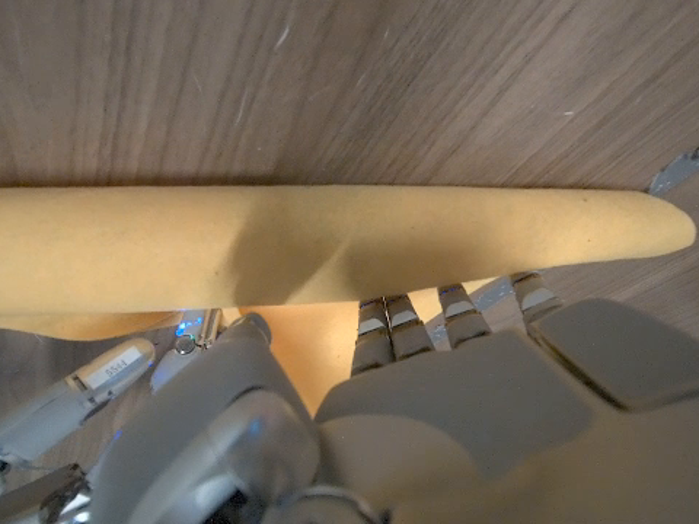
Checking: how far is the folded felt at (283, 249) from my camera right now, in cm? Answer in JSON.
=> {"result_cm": 10.1}
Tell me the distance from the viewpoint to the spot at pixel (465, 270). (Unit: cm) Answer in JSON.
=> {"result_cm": 11.7}
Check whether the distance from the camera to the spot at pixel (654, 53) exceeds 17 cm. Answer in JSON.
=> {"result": false}
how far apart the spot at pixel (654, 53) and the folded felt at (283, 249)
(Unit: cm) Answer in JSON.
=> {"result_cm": 13.4}
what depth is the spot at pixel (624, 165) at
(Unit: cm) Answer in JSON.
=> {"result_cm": 13.4}
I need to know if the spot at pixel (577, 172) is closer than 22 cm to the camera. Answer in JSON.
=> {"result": true}
